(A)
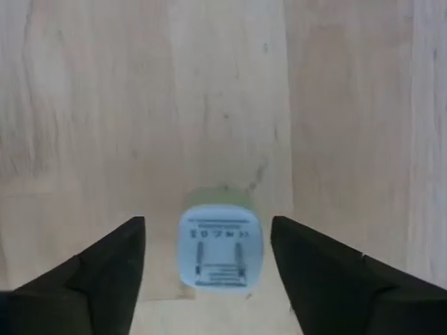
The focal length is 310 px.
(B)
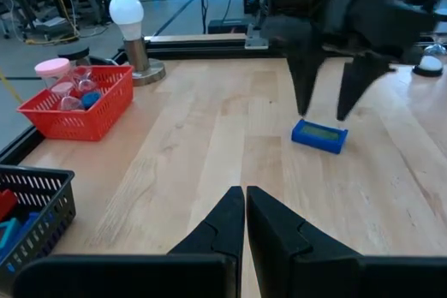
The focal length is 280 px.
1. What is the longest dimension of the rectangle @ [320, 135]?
Judging from the image, the rectangle @ [320, 135] is about 2.5 in long.
